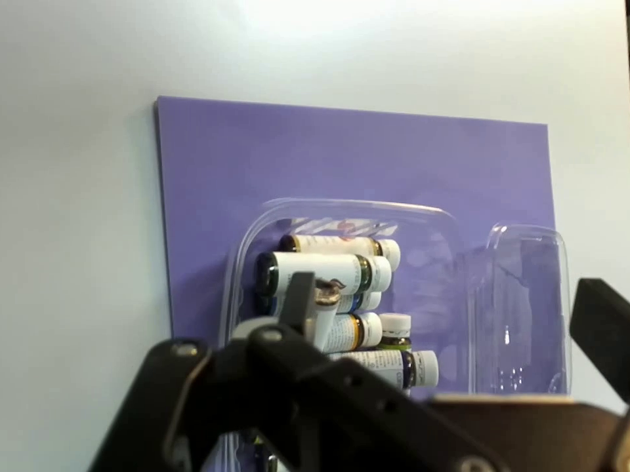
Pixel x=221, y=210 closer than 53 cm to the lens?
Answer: Yes
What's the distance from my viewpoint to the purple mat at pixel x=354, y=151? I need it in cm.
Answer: About 32.2 cm.
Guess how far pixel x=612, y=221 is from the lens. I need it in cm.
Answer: It's about 45.2 cm away.
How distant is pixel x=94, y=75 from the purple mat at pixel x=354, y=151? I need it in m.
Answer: 0.155 m or so.
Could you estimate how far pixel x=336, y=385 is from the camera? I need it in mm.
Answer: Pixel x=336, y=385 sits about 91 mm away.
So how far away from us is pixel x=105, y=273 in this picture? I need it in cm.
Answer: The camera is 25.7 cm from pixel x=105, y=273.
